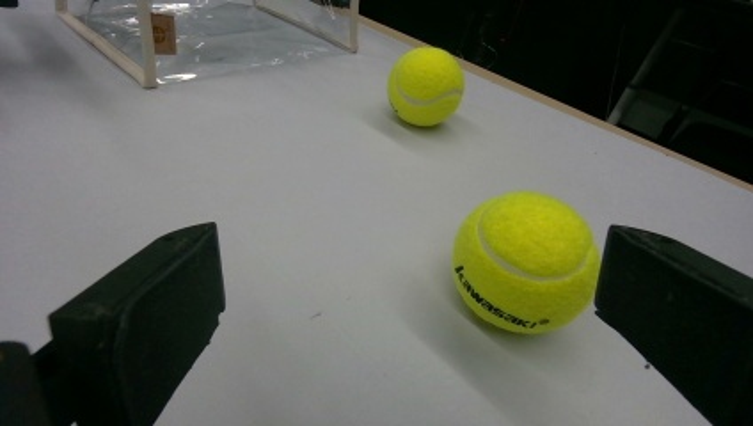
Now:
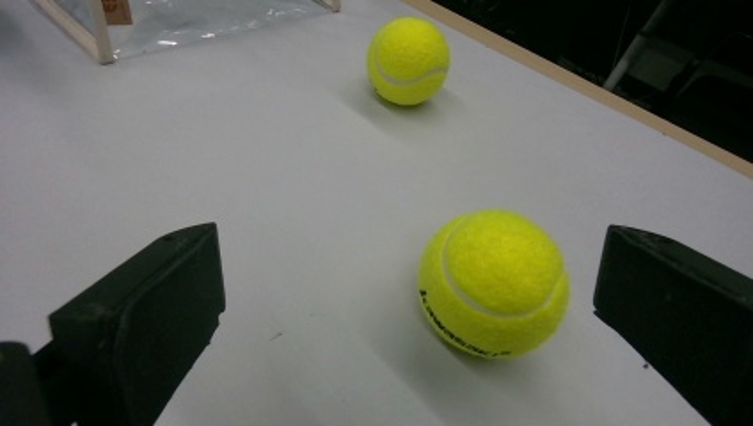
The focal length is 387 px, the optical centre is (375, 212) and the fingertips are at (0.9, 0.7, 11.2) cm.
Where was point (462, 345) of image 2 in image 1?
[500, 316]
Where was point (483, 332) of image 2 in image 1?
[523, 297]
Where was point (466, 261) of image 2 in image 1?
[502, 230]
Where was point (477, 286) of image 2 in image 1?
[515, 251]
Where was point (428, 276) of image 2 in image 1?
[465, 249]
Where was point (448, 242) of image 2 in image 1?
[482, 217]
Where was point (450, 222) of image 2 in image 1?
[480, 206]
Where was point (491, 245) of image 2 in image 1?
[525, 215]
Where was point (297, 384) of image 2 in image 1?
[338, 358]
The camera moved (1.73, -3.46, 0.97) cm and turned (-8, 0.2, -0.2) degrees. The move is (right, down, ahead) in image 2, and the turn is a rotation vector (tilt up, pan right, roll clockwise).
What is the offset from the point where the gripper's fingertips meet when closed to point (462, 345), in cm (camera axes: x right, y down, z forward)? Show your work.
Same point in image 1: (500, 316)
Lens distortion: small
Corrected for the turn = (500, 316) rotated by (8, -0.2, 0.2) degrees = (495, 260)
Parallax in y = 260 - 345 = -85 px
Pixels from centre = 260 - 212 = 48 px
Depth = (focal length · move down - pixels from centre · move ahead) / parallax = (387 · (-3.46) - 48 · 0.97) / (-85) = (-1339.02 - 46.56) / (-85) = -1385.58 / (-85) = 16.3 cm
Right of the camera = (x - centre x) · depth / focal length = (462 - 375) · 16.3 / 387 = 3.7 cm
Down from the camera = (y - centre y) · depth / focal length = (345 - 212) · 16.3 / 387 = 5.6 cm
From the fingertips = (right, down, depth) - fingertips = (3.7, 5.6, 16.3) - (0.9, 0.7, 11.2) = (2.8, 4.9, 5.1) cm
Between the fingers? no
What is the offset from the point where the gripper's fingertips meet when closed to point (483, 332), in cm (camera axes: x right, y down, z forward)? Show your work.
Same point in image 1: (523, 297)
Lens distortion: small
Corrected for the turn = (523, 297) rotated by (8, -0.2, 0.2) degrees = (518, 242)
Parallax in y = 242 - 332 = -90 px
Pixels from centre = 242 - 212 = 30 px
Depth = (focal length · move down - pixels from centre · move ahead) / parallax = (387 · (-3.46) - 30 · 0.97) / (-90) = (-1339.02 - 29.1) / (-90) = -1368.12 / (-90) = 15.2 cm
Right of the camera = (x - centre x) · depth / focal length = (483 - 375) · 15.2 / 387 = 4.2 cm
Down from the camera = (y - centre y) · depth / focal length = (332 - 212) · 15.2 / 387 = 4.7 cm
From the fingertips = (right, down, depth) - fingertips = (4.2, 4.7, 15.2) - (0.9, 0.7, 11.2) = (3.3, 4.0, 4.0) cm
Between the fingers? no
